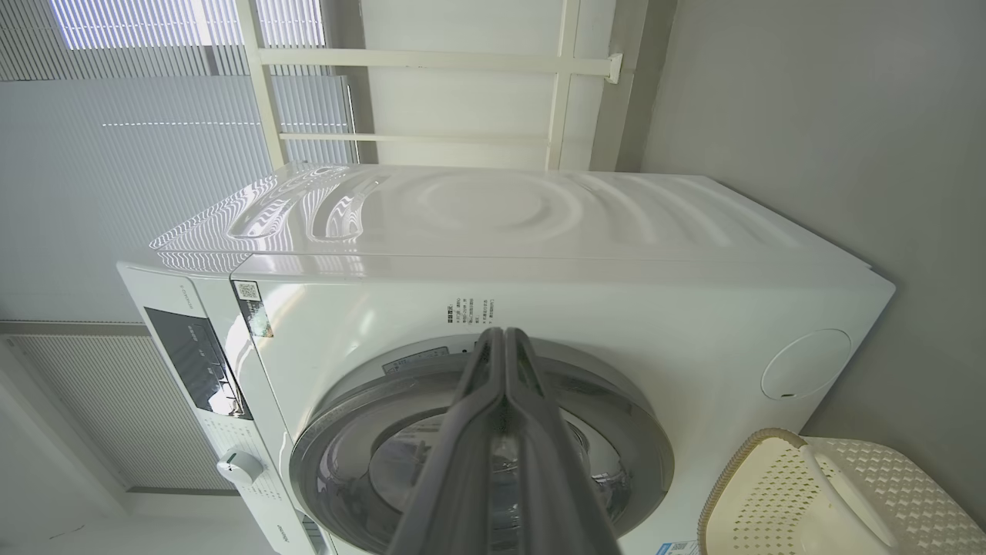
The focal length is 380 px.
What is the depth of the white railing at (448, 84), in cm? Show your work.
True size ≈ 82.2 cm
Opposite edges: (253, 84), (569, 84)
Size in the image = 569 - 253 = 316 px
Depth = focal length × true size / size in the image = 380 × 82.2 / 316 = 98.8 cm
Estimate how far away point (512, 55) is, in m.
1.012
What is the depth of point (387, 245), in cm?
39.5
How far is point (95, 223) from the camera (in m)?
1.251
